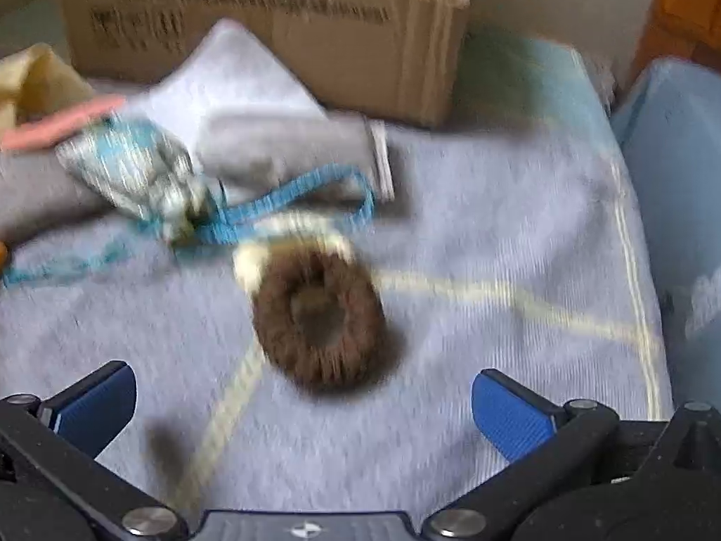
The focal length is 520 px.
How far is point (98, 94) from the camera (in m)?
0.300
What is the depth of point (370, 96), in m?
0.271
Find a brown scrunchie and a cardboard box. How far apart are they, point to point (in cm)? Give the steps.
Brown scrunchie: at (336, 364), depth: about 15.2 cm
Cardboard box: at (364, 8), depth: about 23.9 cm
Difference in the image plane: about 15.4 cm
Depth difference = 23.9 - 15.2 = 8.7 cm
Distance = sqrt(difference in the image plane^2 + depth difference^2) = sqrt(15.4^2 + 8.7^2) = 17.7 cm
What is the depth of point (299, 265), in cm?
16.7
